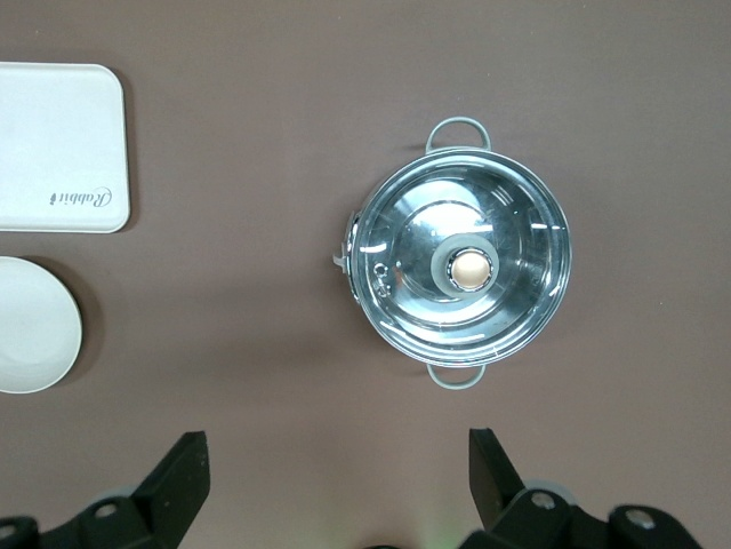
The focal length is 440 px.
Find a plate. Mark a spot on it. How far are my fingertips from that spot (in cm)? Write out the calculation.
Where the fingertips would meet: pixel (339, 437), depth ≈ 16.4 cm
Plate: pixel (39, 311), depth ≈ 63.4 cm
Ahead = object depth - fingertip depth = 63.4 - 16.4 = 47.0 cm
Right of the fingertips ≈ -46.6 cm
Down from the fingertips ≈ -0.9 cm
Total distance = √(ahead² + right² + down²) = √(47.0² + (-46.6)² + (-0.9)²) = 66.2 cm
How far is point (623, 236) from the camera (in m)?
0.60
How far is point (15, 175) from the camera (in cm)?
60.4
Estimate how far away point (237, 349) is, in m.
0.64
